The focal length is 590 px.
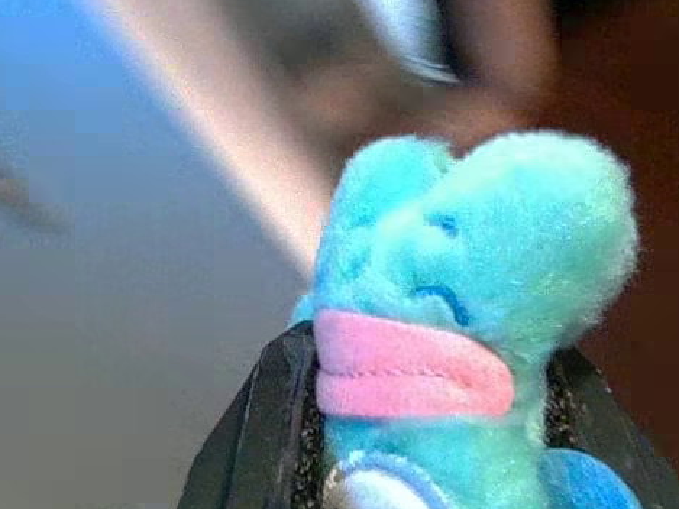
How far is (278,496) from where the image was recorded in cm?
6.5

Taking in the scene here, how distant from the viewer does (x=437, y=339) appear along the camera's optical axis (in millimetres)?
70

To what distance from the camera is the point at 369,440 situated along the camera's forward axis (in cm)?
7.0

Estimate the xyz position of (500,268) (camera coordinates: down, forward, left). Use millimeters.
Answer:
(2, 69, -19)

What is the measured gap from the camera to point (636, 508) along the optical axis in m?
0.065

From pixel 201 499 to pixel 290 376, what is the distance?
0.76 inches

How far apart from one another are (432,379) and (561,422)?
2.1 cm

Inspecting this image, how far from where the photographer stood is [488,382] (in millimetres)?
68

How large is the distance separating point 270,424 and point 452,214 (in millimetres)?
35

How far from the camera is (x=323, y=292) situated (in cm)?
8.0

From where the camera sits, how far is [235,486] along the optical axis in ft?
0.222

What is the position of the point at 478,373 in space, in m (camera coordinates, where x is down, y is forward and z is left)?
(0.014, 0.068, -0.016)

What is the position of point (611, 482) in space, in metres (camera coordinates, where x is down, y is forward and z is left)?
(0.027, 0.067, -0.032)

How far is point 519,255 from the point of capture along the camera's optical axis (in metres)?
0.069

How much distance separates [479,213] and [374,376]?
24mm

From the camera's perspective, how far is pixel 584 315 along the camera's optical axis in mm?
71

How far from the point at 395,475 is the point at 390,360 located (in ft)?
0.043
